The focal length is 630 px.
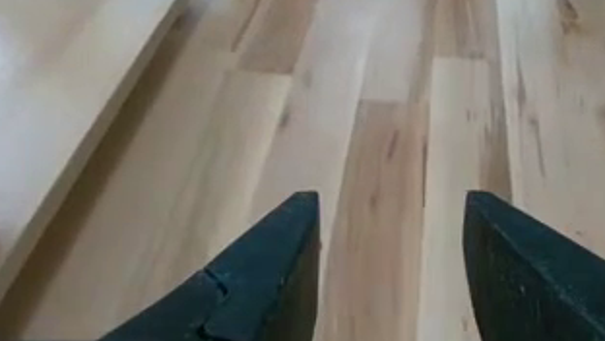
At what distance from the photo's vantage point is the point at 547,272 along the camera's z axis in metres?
0.074

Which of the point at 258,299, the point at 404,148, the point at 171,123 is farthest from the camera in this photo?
the point at 171,123

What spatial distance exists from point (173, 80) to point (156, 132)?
5.0 cm

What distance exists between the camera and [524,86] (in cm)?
37.6

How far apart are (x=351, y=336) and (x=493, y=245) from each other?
0.622 ft

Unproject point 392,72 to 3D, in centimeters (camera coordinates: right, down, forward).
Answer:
(5.8, -6.2, 39.4)

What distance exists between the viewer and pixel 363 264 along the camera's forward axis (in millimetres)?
293

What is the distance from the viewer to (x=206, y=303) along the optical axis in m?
0.069

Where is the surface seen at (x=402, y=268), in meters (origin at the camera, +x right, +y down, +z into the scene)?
(0.046, 0.044, 0.290)

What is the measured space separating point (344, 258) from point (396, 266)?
0.97 inches

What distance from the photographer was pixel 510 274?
83mm

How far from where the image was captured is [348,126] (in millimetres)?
360

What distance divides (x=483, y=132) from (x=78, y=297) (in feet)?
0.733

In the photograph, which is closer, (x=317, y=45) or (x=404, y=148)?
(x=404, y=148)

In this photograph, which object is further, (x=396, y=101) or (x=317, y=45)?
(x=317, y=45)

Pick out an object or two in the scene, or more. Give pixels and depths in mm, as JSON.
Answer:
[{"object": "rack", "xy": [64, 49], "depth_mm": 356}]

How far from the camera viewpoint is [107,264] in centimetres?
30.4

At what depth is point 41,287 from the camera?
297mm
